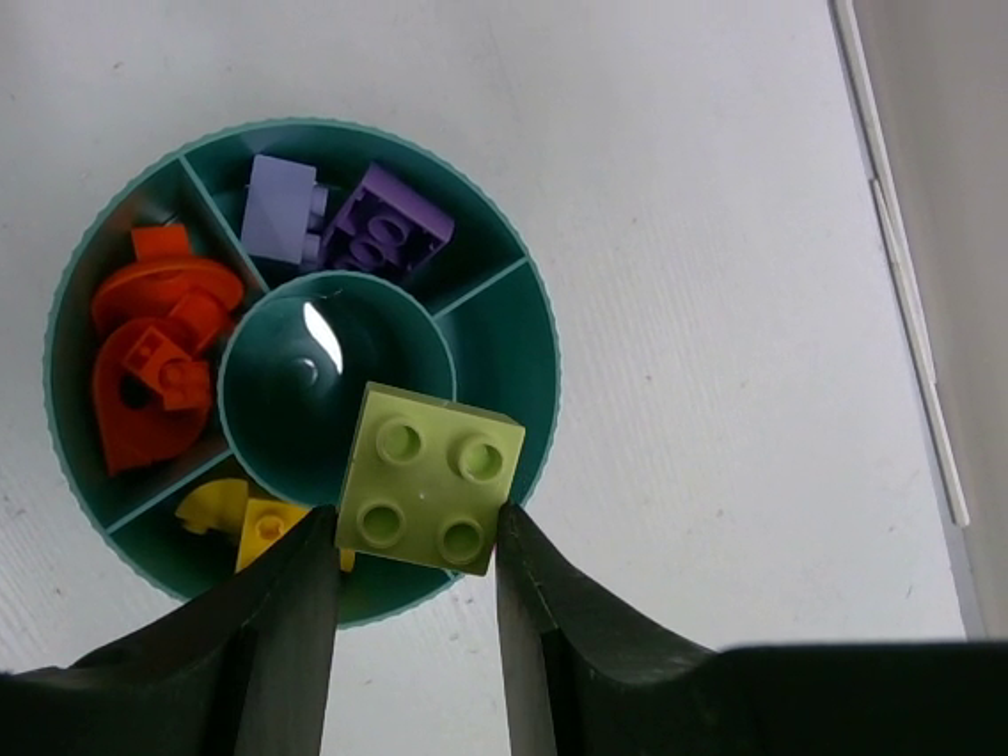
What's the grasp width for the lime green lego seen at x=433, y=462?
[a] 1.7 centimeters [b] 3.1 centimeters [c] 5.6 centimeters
b
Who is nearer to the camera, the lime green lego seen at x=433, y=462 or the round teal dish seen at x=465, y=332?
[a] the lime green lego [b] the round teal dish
a
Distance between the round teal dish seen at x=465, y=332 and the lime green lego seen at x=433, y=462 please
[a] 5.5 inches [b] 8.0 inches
a
